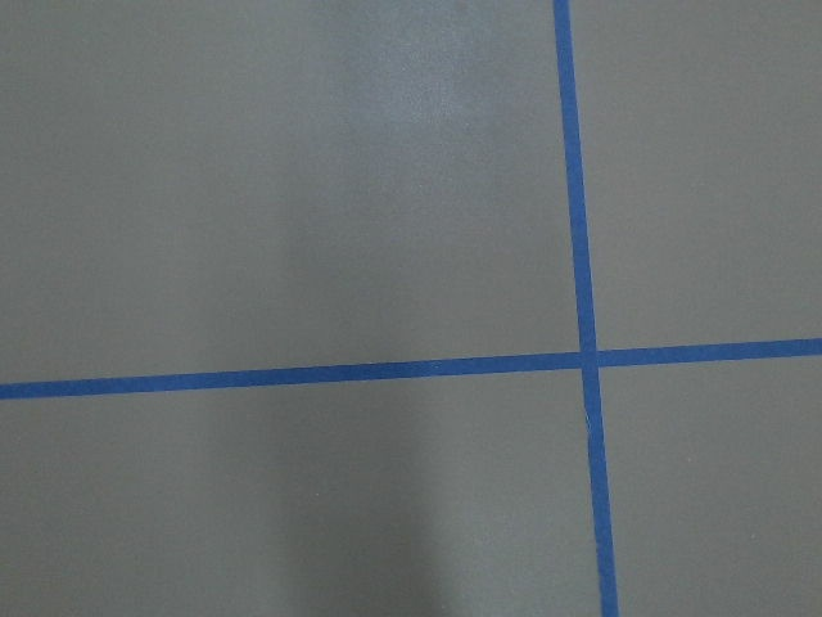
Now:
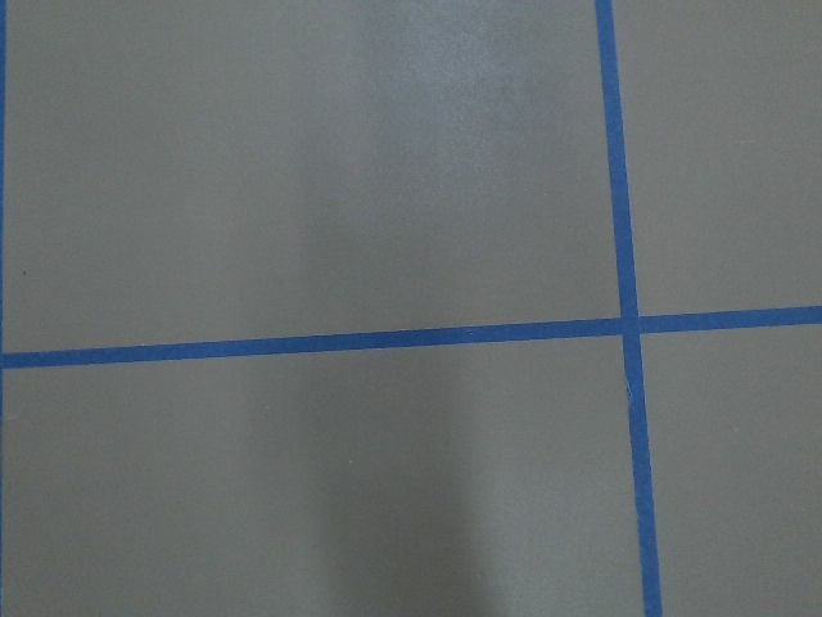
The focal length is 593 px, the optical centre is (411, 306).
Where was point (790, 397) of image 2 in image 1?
[740, 429]
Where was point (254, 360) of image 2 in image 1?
[222, 392]
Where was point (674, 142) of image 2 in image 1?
[631, 183]
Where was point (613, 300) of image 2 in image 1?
[573, 334]
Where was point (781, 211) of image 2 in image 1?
[731, 251]
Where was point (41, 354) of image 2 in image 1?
[5, 385]
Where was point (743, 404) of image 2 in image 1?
[695, 435]
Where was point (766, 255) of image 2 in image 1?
[716, 292]
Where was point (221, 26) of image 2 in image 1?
[193, 61]
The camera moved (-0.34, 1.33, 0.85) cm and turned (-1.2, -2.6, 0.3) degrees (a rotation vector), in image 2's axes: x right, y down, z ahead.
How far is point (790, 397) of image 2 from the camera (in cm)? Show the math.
Same point in image 1: (740, 429)
Lens distortion: small
Without the rotation = (740, 429) rotated by (1.2, 2.6, -0.3) degrees = (775, 417)
Shift in y = 417 - 397 = 20 px
Pixels from centre = 417 - 306 = 111 px
Depth = (focal length × move down - pixels from centre × move ahead) / shift = (593 × 1.33 - 111 × 0.85) / 20 = (788.69 - 94.35) / 20 = 694.34 / 20 = 34.7 cm
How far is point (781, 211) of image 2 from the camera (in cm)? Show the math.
Same point in image 1: (731, 251)
Lens distortion: small
Without the rotation = (731, 251) rotated by (1.2, 2.6, -0.3) degrees = (767, 235)
Shift in y = 235 - 211 = 24 px
Pixels from centre = 235 - 306 = -71 px
Depth = (focal length × move down - pixels from centre × move ahead) / shift = (593 × 1.33 - (-71) × 0.85) / 24 = (788.69 - (-60.35)) / 24 = 849.04 / 24 = 35.4 cm
